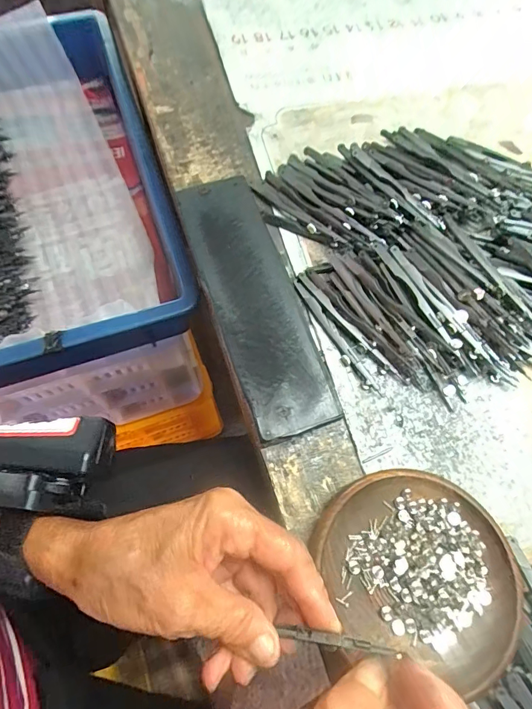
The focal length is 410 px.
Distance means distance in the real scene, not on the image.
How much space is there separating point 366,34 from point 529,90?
0.177m

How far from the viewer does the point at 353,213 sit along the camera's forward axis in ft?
1.052

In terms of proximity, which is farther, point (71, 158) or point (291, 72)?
point (71, 158)

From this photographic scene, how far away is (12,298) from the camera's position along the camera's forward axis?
378 mm

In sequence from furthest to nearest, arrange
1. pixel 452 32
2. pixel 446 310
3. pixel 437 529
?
pixel 452 32 > pixel 446 310 > pixel 437 529

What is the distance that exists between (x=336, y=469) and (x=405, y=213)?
8.01 inches

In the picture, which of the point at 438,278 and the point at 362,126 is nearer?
the point at 438,278

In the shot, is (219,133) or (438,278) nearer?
(438,278)

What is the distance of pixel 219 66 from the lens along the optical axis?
1.324ft

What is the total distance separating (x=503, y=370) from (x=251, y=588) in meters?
0.218

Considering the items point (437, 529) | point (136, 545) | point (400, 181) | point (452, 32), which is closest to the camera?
point (136, 545)

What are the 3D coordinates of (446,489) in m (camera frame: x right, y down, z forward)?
(0.110, 0.083, 0.251)

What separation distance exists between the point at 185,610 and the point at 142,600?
1.8 cm

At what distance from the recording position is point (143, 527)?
7.24 inches

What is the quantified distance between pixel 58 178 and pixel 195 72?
20.0 cm

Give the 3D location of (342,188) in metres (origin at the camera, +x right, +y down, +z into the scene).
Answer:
(0.060, -0.131, 0.324)

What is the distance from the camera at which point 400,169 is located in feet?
1.089

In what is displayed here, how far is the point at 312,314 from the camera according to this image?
0.308m

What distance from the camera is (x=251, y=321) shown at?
0.956 ft

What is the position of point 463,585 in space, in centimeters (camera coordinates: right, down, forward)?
(11.1, 13.0, 23.2)

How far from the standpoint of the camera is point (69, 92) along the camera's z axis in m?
0.495

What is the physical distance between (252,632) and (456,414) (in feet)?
0.620

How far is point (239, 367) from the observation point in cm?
28.0
